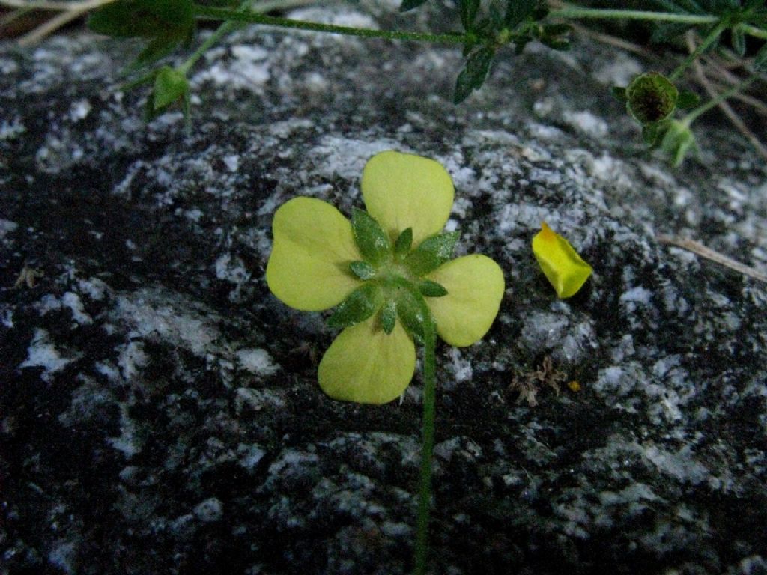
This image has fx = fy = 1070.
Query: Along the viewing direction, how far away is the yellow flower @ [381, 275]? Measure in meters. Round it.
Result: 0.05 m.
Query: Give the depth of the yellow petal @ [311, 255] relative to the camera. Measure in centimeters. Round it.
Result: 5 cm.
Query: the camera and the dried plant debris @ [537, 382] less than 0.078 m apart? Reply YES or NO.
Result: YES.
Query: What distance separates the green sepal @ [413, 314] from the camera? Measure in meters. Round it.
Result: 0.05 m.
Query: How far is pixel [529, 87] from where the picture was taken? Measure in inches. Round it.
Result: 3 in.
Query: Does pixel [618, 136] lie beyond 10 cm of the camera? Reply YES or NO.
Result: NO.
